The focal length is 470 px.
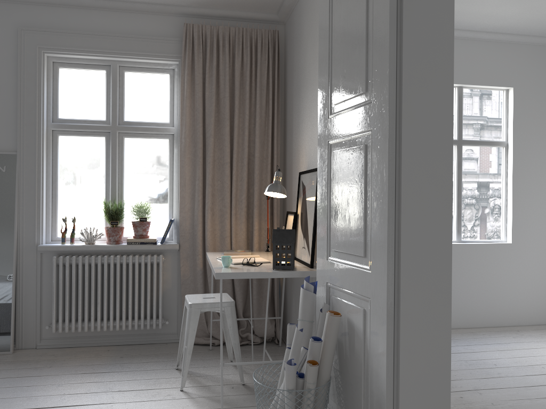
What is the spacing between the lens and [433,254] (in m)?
1.92

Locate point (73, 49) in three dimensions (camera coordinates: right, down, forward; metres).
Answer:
(-1.60, -1.23, 3.79)

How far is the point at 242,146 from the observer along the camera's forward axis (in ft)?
13.0

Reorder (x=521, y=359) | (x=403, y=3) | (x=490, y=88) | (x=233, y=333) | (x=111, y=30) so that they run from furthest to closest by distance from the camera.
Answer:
(x=490, y=88)
(x=111, y=30)
(x=521, y=359)
(x=233, y=333)
(x=403, y=3)

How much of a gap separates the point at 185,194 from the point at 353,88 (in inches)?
82.4

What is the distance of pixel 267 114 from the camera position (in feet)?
13.2

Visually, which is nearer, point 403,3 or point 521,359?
point 403,3

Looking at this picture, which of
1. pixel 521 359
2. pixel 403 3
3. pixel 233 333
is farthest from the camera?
pixel 521 359

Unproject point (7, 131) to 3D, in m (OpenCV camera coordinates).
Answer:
(-2.09, -0.56, 3.72)

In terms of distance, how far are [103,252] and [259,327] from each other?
1404mm

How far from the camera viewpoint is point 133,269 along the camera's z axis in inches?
152

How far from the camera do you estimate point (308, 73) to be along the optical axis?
3314mm

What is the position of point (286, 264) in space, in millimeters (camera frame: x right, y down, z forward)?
(80, 361, 2770)

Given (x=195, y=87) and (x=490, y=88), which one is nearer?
(x=195, y=87)

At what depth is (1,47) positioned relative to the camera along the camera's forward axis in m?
3.71

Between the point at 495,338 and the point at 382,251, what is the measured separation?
2837mm

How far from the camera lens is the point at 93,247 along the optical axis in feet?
12.3

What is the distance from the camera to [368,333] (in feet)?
6.67

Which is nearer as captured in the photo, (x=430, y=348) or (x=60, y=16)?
(x=430, y=348)

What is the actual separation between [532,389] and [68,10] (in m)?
4.36

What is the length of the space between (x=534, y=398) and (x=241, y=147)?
2.72m

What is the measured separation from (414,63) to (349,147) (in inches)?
18.5

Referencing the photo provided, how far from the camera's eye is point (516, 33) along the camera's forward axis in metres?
4.45
